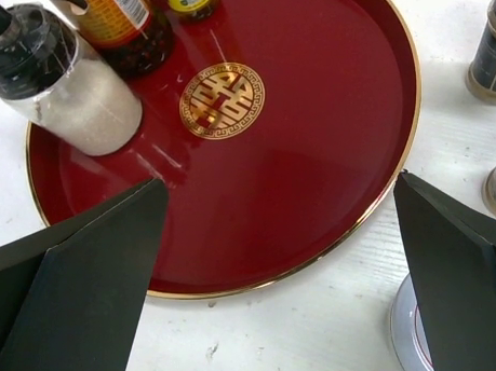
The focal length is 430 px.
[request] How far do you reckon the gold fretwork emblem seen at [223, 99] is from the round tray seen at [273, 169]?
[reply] About 7.5cm
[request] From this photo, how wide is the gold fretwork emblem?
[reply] About 6.9cm
